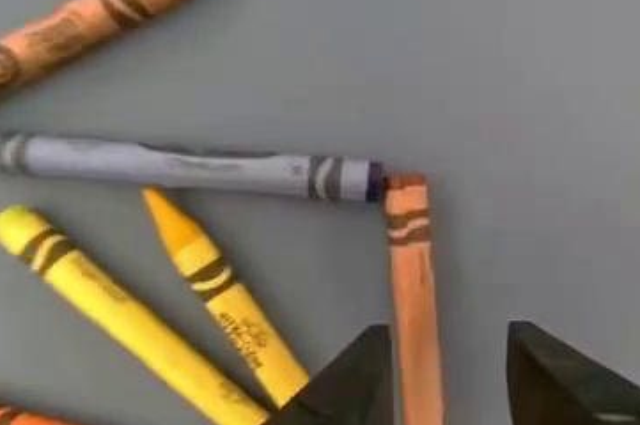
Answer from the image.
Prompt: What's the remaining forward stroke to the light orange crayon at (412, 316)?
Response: 0.5 cm

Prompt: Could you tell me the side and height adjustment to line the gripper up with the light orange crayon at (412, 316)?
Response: left: 0.7 cm; up: 0.7 cm

